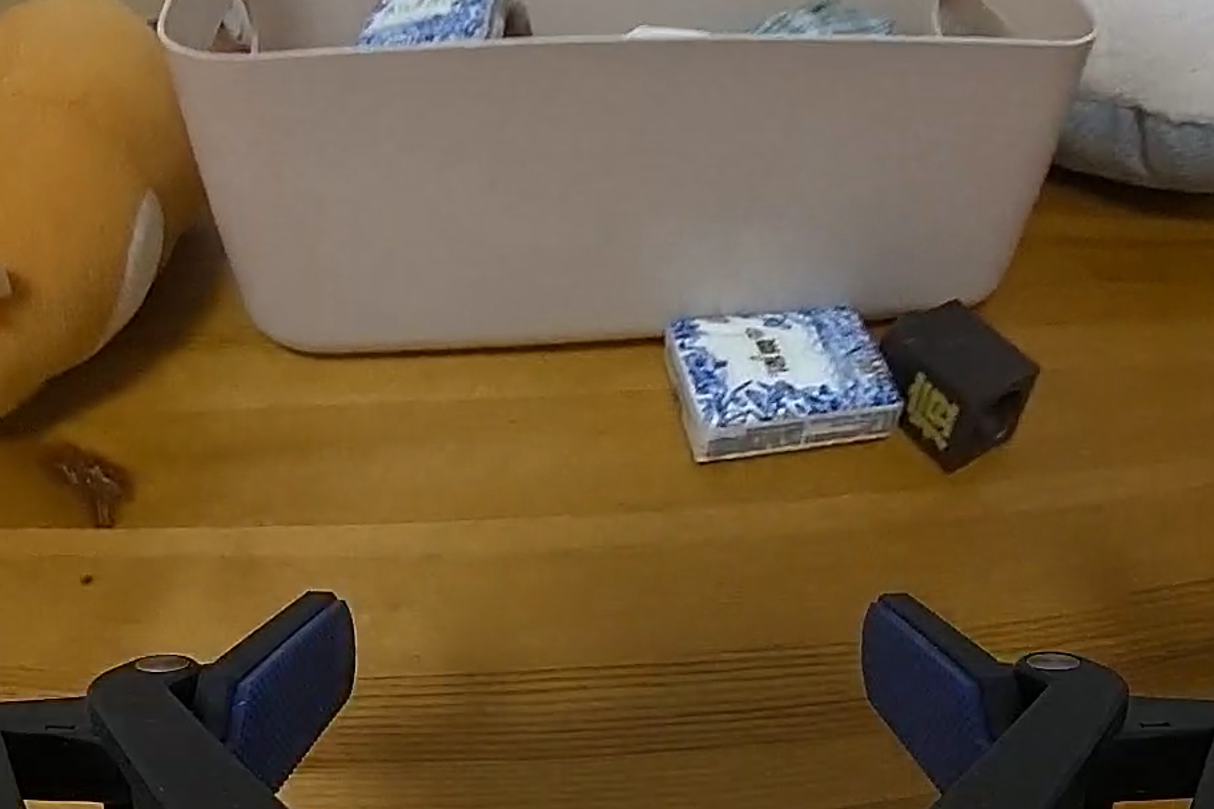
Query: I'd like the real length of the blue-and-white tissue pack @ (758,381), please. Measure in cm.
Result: 7
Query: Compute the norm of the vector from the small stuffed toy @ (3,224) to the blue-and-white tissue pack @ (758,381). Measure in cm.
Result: 23
